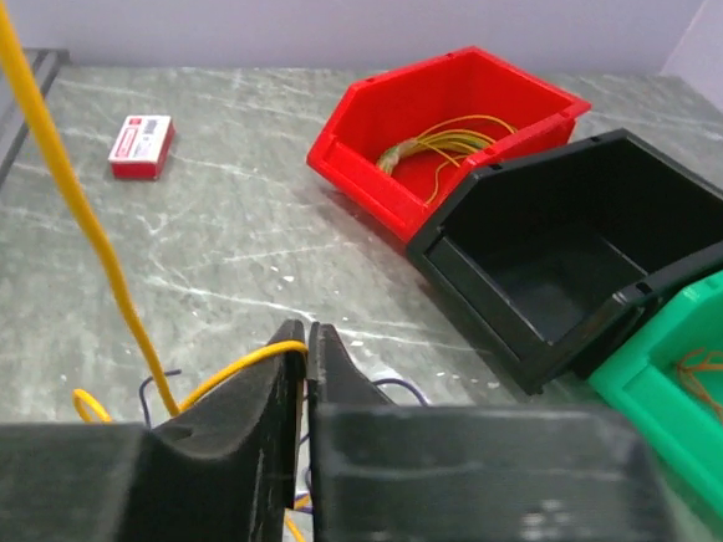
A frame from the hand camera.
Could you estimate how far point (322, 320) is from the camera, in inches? 13.3 inches
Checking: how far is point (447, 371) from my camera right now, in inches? 12.7 inches
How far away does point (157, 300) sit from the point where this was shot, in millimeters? 333 millimeters
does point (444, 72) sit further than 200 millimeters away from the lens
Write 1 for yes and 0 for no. 1
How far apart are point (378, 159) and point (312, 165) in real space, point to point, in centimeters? 6.5 centimeters
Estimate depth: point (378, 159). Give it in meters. 0.445 meters
